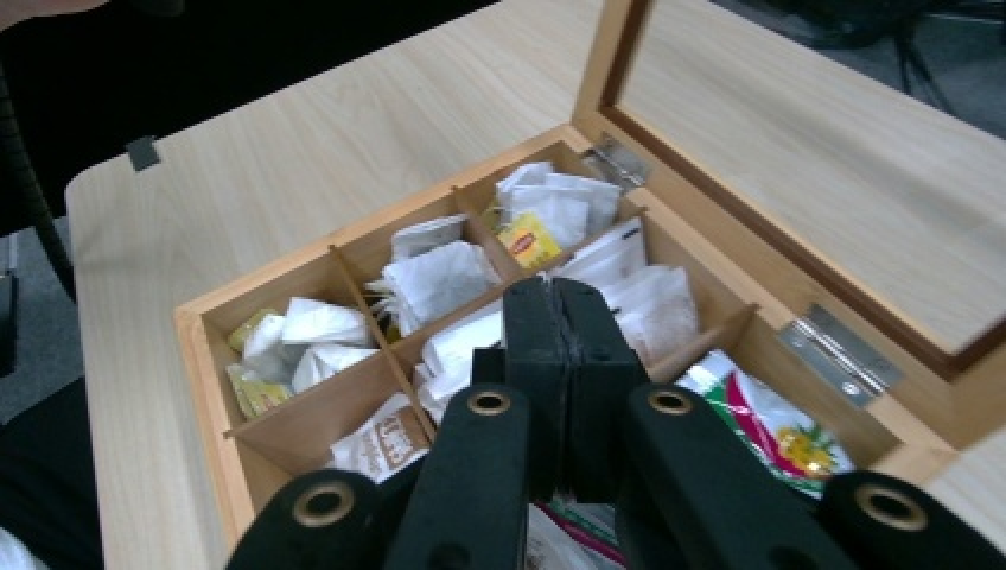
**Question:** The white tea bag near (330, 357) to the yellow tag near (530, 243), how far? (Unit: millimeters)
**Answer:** It comes to 111 mm.

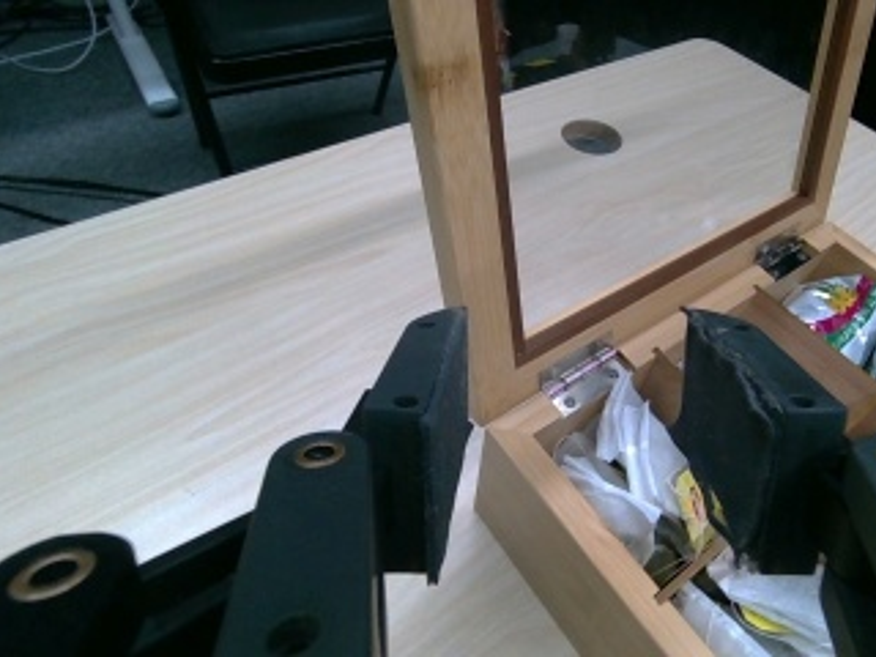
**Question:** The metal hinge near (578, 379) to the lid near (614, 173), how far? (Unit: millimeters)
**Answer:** It comes to 79 mm.

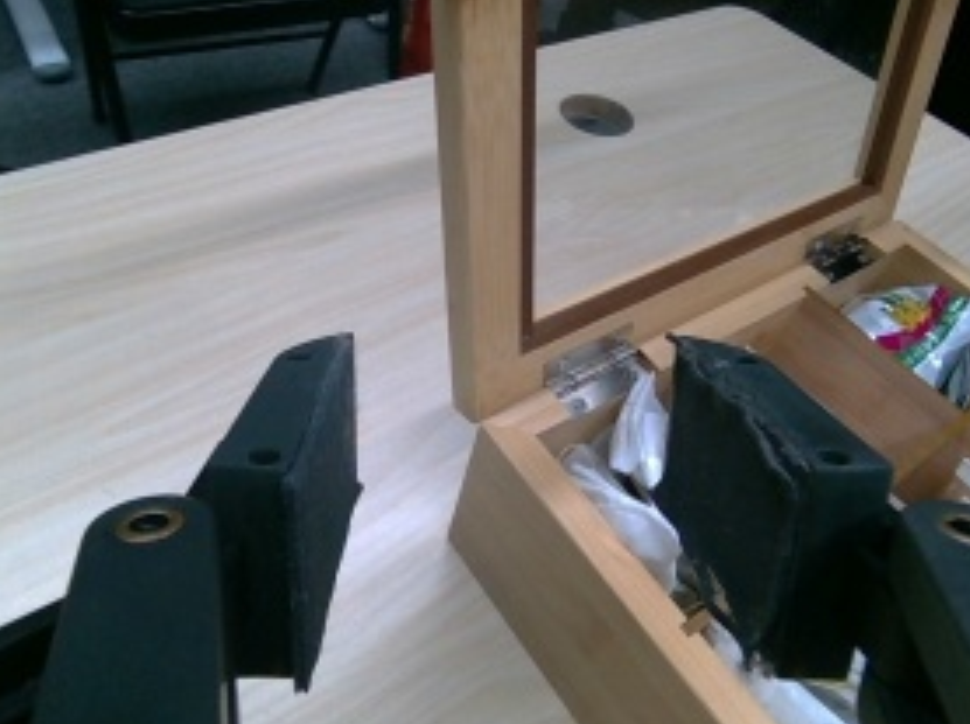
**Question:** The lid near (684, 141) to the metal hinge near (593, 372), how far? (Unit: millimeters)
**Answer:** It comes to 79 mm.

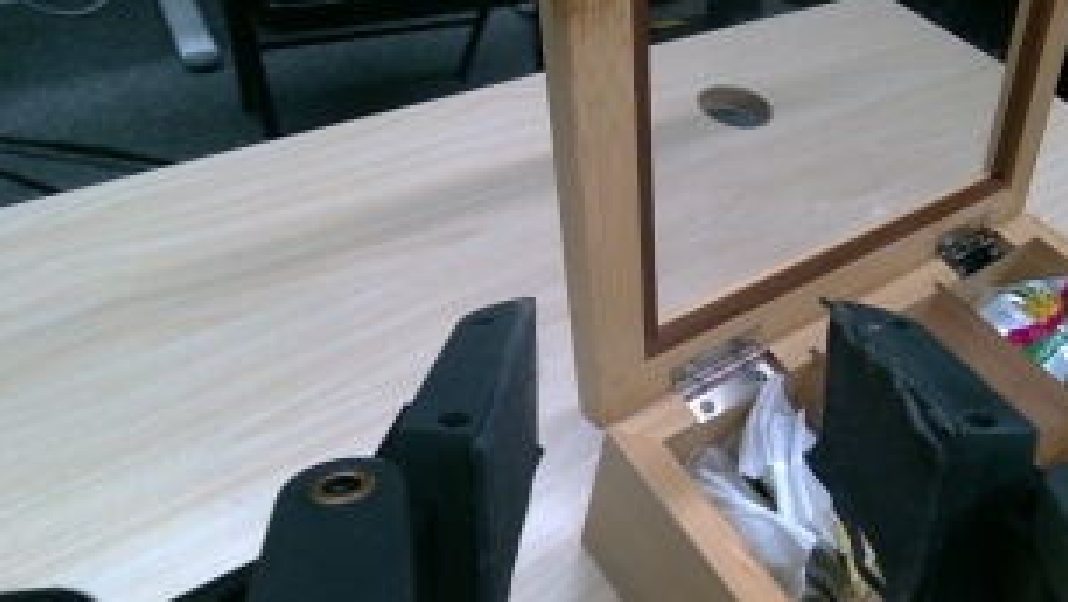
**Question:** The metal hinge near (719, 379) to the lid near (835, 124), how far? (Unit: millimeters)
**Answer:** It comes to 91 mm.

